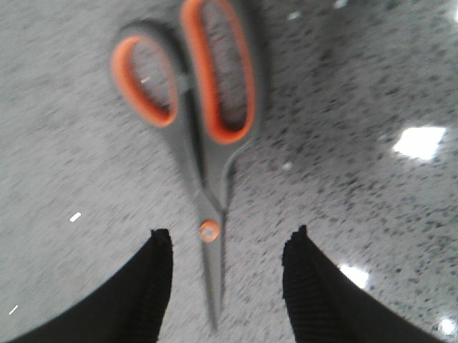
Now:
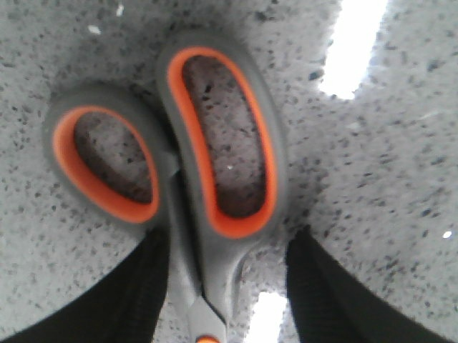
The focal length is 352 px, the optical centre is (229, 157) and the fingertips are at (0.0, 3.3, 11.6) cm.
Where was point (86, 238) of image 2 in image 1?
[134, 139]
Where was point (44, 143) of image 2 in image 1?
[110, 65]
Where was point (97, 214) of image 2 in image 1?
[141, 122]
